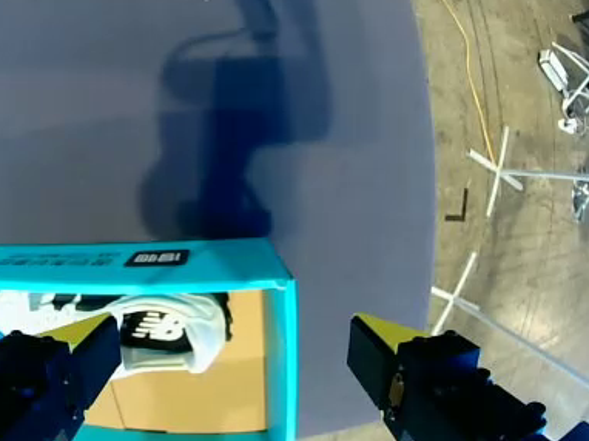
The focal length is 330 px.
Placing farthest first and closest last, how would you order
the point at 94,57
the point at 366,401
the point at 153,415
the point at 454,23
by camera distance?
the point at 454,23
the point at 366,401
the point at 153,415
the point at 94,57

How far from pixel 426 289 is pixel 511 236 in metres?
1.44

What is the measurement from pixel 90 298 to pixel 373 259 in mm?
328

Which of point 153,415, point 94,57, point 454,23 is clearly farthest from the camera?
point 454,23

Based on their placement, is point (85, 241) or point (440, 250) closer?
point (85, 241)

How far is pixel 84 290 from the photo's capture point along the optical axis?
0.20 meters

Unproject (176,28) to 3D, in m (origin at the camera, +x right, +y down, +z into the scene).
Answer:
(-0.128, -0.220, 0.308)

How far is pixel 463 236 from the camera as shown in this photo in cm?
138.5

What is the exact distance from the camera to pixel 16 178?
28.8cm

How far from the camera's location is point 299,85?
351 millimetres

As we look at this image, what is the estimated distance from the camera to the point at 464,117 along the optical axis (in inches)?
51.03

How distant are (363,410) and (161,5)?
0.63 m

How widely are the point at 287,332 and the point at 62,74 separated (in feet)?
1.22

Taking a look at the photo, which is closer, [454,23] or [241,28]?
[241,28]

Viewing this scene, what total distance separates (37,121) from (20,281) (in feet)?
0.70

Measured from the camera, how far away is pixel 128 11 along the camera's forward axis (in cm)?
29.1

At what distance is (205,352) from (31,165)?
0.978ft

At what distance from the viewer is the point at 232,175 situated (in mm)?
350

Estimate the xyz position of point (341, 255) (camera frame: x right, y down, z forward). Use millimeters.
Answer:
(58, 42, 393)

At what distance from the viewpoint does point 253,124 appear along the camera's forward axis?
34.6 centimetres

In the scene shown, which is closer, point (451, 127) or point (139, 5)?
point (139, 5)

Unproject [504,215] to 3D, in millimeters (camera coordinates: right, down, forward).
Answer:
(1104, -4, 1440)

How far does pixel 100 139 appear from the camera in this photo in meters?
0.31
